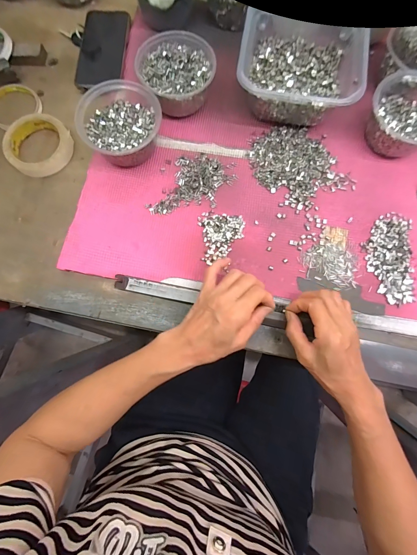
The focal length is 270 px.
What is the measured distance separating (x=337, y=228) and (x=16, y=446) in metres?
0.480

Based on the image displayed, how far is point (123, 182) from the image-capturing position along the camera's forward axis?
1.354ft

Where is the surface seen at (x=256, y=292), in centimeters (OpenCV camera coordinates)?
(5.5, 1.7, 31.0)

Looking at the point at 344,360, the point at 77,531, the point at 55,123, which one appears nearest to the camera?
the point at 77,531

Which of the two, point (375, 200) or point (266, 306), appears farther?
point (375, 200)

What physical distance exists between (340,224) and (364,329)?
15.4 centimetres

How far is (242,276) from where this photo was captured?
1.069 ft

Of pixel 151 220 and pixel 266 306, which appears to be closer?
pixel 266 306

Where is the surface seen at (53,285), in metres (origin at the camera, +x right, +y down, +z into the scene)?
(-0.222, 0.012, 0.387)

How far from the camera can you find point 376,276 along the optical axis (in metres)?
0.379

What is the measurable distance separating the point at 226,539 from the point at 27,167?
53.2cm

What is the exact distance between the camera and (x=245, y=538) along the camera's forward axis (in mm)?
264

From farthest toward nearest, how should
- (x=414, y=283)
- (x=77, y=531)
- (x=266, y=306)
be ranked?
(x=414, y=283) > (x=266, y=306) > (x=77, y=531)

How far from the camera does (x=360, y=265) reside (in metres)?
0.384

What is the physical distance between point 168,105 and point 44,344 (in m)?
0.989

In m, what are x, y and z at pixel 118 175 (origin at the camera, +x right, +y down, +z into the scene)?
(-0.139, -0.157, 0.415)

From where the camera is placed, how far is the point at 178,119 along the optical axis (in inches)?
17.19

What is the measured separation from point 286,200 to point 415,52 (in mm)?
268

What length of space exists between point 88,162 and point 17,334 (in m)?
0.737

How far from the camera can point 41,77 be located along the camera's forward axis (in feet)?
1.523

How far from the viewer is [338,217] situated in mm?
401

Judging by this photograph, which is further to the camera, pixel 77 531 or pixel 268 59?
pixel 268 59

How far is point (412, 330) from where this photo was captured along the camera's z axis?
367 millimetres
